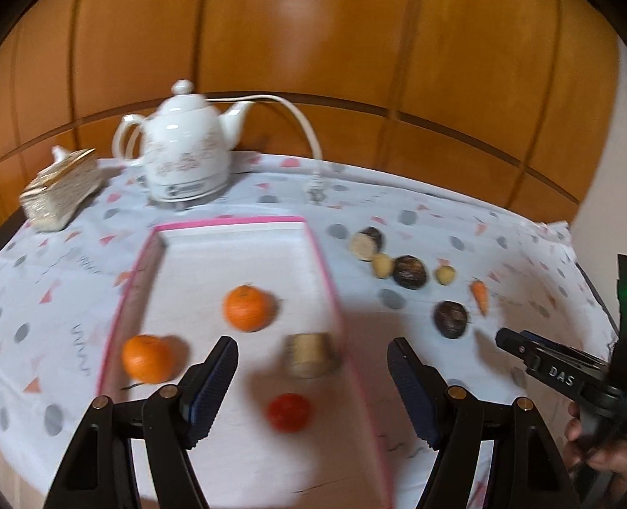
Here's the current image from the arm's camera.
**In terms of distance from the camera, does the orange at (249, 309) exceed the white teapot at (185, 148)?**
no

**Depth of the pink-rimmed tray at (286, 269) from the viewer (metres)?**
roughly 0.274 metres

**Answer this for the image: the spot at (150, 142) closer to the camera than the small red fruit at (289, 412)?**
no

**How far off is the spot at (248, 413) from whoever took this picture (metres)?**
roughly 0.152 metres

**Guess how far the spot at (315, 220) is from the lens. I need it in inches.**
roughly 13.9 inches

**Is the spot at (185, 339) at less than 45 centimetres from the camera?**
yes

